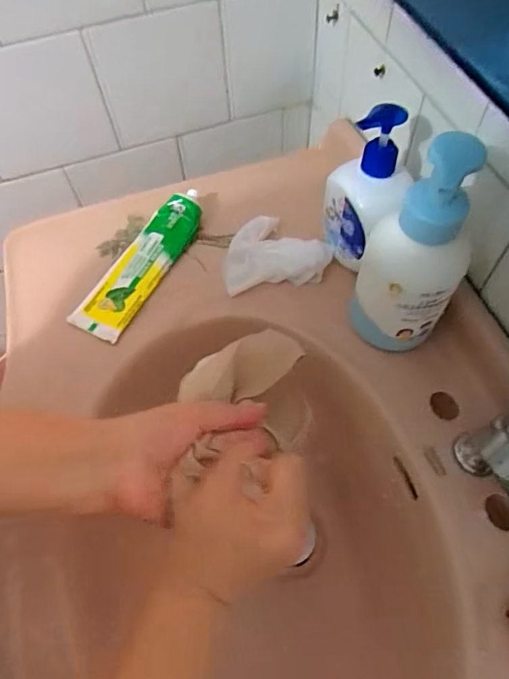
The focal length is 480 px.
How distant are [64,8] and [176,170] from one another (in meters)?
0.211

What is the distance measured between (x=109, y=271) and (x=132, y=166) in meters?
0.205

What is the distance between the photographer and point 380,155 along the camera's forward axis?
424mm

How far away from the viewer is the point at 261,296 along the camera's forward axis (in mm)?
495

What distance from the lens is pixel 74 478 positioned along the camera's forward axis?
307mm

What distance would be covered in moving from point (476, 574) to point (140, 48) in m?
0.619

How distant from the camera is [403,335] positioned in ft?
1.419

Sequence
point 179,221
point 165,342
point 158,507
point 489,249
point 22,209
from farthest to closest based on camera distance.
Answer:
1. point 22,209
2. point 179,221
3. point 165,342
4. point 489,249
5. point 158,507

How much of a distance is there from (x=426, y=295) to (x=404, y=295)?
0.057ft

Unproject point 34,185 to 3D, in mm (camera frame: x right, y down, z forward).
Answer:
(-282, -198, 622)

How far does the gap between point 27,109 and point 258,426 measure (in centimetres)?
46.4

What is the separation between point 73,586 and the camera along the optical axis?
361 millimetres

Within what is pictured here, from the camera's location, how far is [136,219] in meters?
0.553

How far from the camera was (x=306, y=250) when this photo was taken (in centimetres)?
50.6

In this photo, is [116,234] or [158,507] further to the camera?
[116,234]

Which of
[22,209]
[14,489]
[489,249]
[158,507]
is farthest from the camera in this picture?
[22,209]

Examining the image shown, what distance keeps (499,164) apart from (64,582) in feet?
1.542

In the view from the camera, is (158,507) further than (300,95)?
No

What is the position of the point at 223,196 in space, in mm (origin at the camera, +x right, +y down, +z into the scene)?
(-37, -170, 576)

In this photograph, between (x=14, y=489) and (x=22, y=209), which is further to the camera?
(x=22, y=209)

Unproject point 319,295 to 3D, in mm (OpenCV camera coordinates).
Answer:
(68, -46, 503)

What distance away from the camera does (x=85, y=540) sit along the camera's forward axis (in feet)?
1.231

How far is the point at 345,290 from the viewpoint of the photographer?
1.652ft
